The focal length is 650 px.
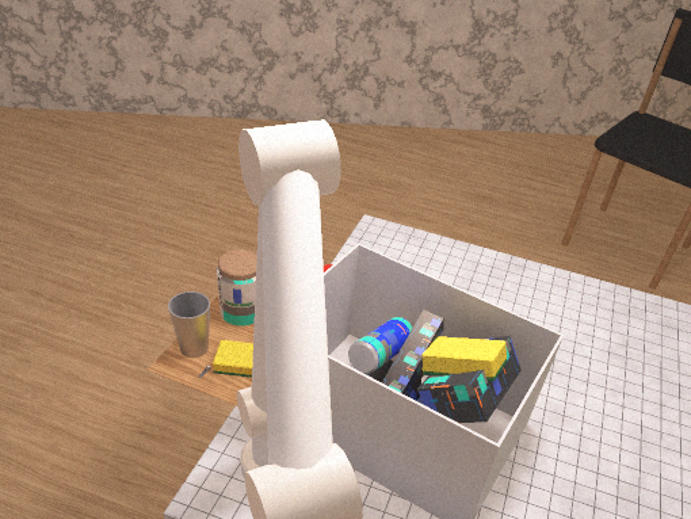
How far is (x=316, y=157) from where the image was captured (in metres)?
0.59

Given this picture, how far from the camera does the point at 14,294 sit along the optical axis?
217.0cm

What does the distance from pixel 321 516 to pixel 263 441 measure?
467 millimetres

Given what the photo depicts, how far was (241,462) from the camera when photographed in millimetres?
982

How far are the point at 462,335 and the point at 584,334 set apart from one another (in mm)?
371

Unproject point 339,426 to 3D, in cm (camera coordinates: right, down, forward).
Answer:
(-1.0, 25.8, 98.3)

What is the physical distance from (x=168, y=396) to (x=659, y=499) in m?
1.34

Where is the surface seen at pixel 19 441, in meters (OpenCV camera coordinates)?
(-0.865, 0.483, 1.720)

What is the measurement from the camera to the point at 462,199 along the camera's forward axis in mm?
2856

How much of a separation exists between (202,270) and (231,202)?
1.481 ft

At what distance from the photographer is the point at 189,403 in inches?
73.16

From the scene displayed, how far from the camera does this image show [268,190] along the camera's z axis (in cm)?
58.5

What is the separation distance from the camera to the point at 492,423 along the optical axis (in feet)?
3.64

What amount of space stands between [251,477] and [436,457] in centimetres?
46.0

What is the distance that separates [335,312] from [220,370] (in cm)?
23.1

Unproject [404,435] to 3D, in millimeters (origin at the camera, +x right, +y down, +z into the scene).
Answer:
(84, 252, 905)

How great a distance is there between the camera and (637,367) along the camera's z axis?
4.107 ft

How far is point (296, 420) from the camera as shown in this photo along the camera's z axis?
0.51 m
